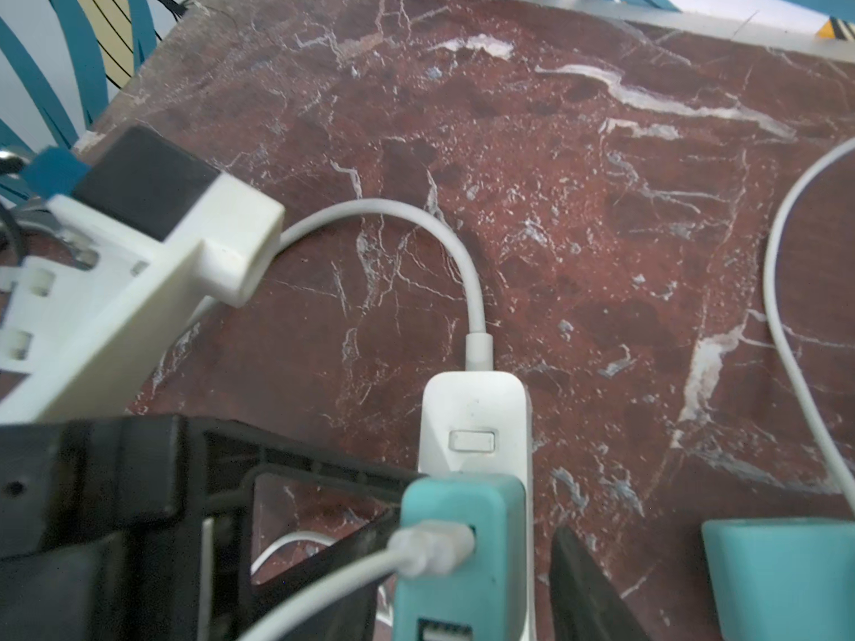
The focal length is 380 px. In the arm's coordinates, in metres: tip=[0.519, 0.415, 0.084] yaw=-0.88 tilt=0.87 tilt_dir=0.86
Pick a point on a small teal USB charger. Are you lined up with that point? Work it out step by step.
Small teal USB charger: pixel (457, 581)
Spot straight below the gripper: (463, 544)
Error right in the image: about -0.001 m
Error up in the image: about -0.007 m
Image right, in the arm's axes = (cos(yaw), sin(yaw)) = (cos(-0.88), sin(-0.88)) = (0.637, -0.771)
Image up, in the arm's axes = (-sin(yaw), cos(yaw)) = (0.771, 0.637)
Move = error right * image right + error up * image up = -0.001 * (0.637, -0.771) + (-0.007) * (0.771, 0.637) = (-0.006, -0.004) m
Goal = tip + move = (0.519, 0.415) + (-0.006, -0.004) = (0.513, 0.411) m
Distance to move = sqrt((-0.006)^2 + (-0.004)^2) = 0.007 m
Lined up (within 0.02 m)? 0.007 < 0.02, so yes
